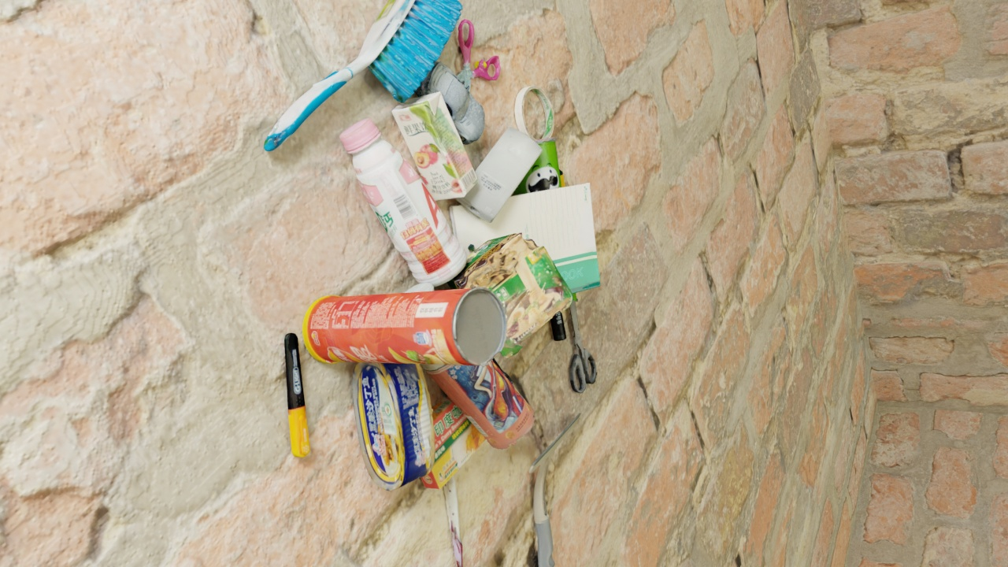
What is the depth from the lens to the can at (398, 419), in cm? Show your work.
Opposite edges: (385, 363), (399, 488)
Physical size across the line of sight ≈ 13.5 cm
Size in the image = √((399 − 385)² + (488 − 363)²) = 126 px
Focal length ≈ 720 px
Distance = focal length × physical size / size in the image = 720 × 13.5 / 126 = 77.1 cm
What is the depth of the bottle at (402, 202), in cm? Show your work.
Opposite edges: (354, 124), (448, 282)
Physical size across the line of sight ≈ 20.5 cm
Size in the image = √((448 − 354)² + (282 − 124)²) = 184 px
Distance = focal length × physical size / size in the image = 720 × 20.5 / 184 = 80.2 cm
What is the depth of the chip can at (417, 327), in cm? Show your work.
Opposite edges: (302, 332), (506, 326)
Physical size across the line of sight ≈ 19.5 cm
Size in the image = √((506 − 302)² + (332 − 326)²) = 204 px
Distance = focal length × physical size / size in the image = 720 × 19.5 / 204 = 68.8 cm
